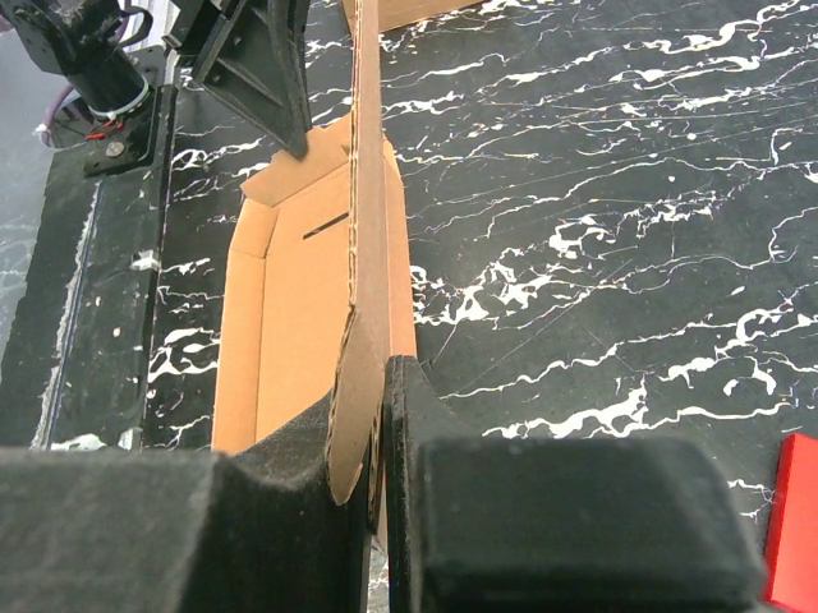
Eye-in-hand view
Input: Would pulling the red block @ column 794, row 520 to the left bring it closer to the centre of the photo?
Output: yes
Input: If the camera turned away from the red block @ column 794, row 520 by mistake, from which edge of the view would the red block @ column 794, row 520 leave, left or right?
Output: right
